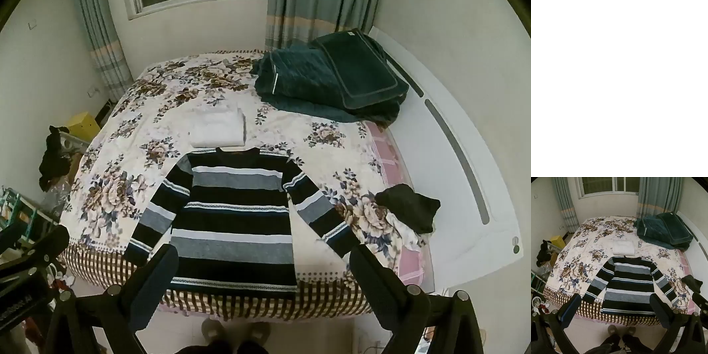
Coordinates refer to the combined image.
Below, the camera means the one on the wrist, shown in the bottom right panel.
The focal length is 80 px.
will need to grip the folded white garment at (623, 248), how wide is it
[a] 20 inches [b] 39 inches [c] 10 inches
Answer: c
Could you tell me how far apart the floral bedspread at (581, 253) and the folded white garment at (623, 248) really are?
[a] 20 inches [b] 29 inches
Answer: a
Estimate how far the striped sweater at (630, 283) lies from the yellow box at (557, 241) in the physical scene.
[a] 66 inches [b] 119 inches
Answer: a
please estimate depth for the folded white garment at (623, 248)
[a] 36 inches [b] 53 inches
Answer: a
